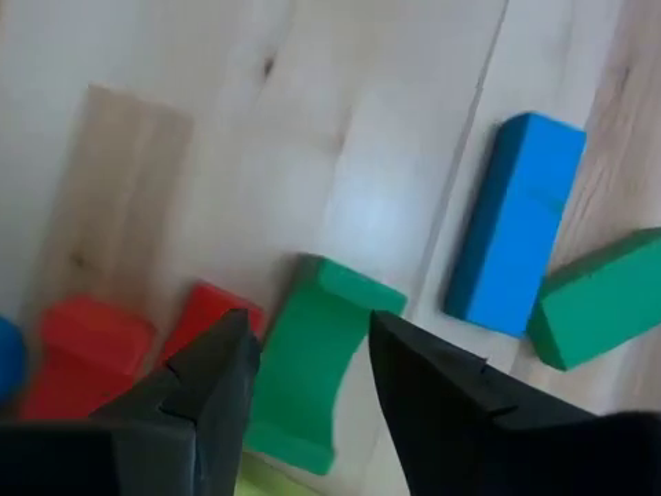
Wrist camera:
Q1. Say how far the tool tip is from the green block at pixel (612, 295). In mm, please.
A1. 118 millimetres

